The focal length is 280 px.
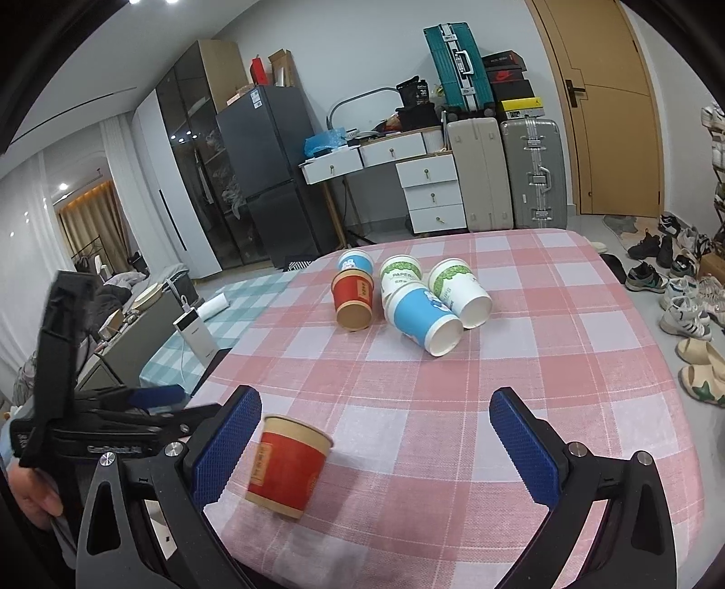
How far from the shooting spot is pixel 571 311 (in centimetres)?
32.1

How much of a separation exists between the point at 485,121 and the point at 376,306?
1.400 meters

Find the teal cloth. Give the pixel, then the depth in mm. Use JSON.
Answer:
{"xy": [244, 295], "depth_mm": 963}

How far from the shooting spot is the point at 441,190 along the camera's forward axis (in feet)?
4.982

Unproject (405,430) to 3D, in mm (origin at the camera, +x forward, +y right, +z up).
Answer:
(263, 32, -119)

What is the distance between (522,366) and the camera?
28.2 centimetres

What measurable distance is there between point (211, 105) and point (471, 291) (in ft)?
8.359

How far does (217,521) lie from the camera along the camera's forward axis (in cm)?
20.2

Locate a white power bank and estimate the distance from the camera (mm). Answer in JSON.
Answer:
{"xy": [196, 338], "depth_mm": 598}

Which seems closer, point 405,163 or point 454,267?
point 454,267

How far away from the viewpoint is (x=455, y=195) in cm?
151.5

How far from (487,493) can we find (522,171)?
1614mm

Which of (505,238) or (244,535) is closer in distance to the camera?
(244,535)

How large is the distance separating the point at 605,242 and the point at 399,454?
6.029 ft

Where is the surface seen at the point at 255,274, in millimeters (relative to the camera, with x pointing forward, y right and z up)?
(2260, -1030, 336)

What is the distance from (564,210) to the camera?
1.276m

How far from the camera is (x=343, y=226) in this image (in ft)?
7.052

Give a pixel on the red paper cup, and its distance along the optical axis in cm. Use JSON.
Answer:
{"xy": [287, 466], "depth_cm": 19.4}

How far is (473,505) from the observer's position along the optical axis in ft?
0.585

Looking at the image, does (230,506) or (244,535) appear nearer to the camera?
(244,535)
